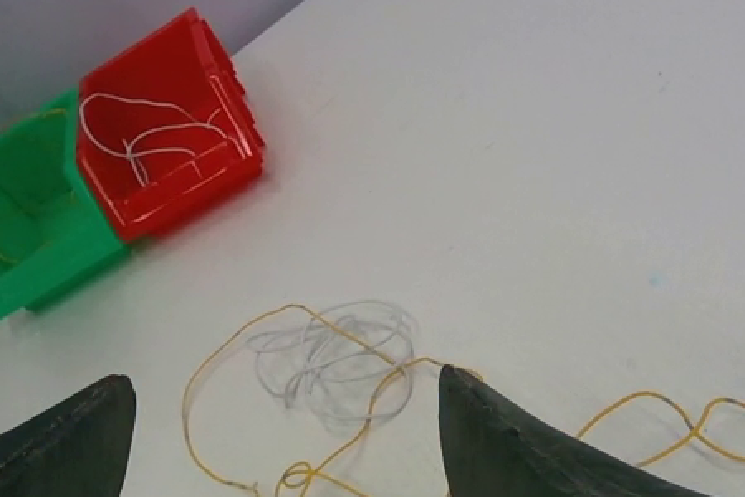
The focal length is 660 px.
If the red plastic bin at pixel (169, 143) were pushed directly away from the centre of the photo, which way would it move in the image, left or right?
left
If the green plastic bin at pixel (30, 231) were pushed directly toward the centre of the photo, which way would it move in the image, left or right?
right
